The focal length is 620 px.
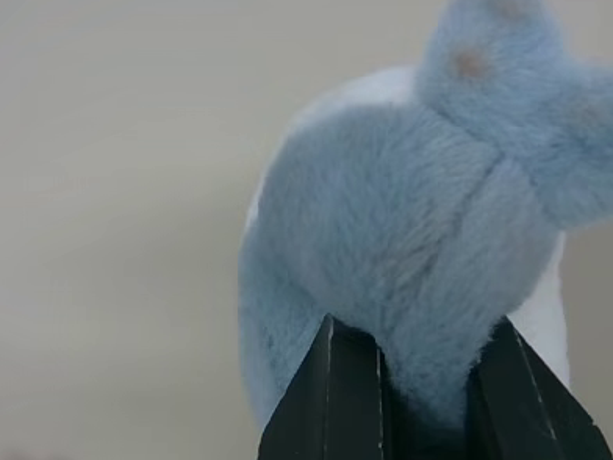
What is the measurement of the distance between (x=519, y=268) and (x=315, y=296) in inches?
0.99

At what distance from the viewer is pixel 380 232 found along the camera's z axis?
72mm

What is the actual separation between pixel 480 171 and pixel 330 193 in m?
0.02

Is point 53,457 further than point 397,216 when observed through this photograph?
Yes

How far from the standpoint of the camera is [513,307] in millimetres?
70

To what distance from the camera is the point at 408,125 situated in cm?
7.6

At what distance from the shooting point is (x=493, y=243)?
0.07 m

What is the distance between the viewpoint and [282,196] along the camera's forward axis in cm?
8.5

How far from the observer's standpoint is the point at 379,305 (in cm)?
7.1

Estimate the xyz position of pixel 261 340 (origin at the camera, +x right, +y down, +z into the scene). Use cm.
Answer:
(-0.6, 1.6, 9.1)

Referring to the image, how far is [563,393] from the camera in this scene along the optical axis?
66 mm

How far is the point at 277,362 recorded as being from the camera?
3.42 inches

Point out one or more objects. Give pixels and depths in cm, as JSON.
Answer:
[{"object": "blue-grey plush toy", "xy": [432, 237], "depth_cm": 7.0}]

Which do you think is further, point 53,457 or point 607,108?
point 53,457

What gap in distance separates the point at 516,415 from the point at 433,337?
0.01 m

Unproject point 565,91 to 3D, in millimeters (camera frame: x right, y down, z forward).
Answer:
(32, -17, 75)
